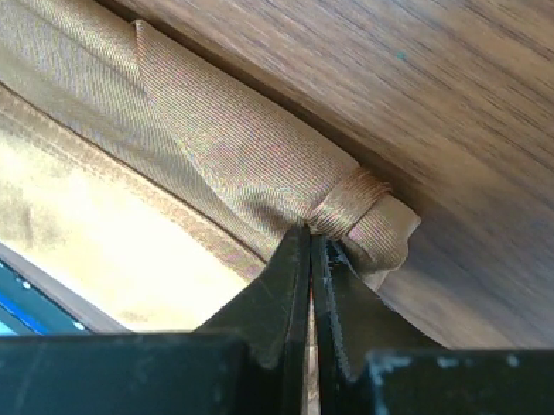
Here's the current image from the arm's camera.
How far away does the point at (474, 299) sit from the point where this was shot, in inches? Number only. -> 5.5
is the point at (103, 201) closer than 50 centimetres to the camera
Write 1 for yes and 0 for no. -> 1
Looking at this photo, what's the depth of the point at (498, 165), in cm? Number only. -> 10.8
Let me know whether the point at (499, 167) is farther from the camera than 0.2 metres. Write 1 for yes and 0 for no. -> 0
